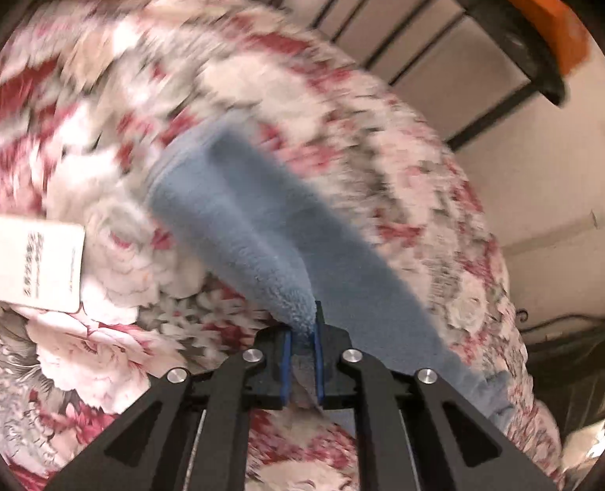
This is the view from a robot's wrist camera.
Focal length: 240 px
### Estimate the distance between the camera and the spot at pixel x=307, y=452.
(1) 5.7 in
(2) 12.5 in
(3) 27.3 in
1

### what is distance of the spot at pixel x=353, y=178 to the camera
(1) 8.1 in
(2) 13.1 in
1

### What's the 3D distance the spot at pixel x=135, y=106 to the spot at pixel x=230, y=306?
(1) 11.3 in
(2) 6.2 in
2

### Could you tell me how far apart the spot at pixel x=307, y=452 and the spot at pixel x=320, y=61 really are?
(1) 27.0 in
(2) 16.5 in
2

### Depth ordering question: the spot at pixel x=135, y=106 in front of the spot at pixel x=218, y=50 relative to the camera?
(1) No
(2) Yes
2

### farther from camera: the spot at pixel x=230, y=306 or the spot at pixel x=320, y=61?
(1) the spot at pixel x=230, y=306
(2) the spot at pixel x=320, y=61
2

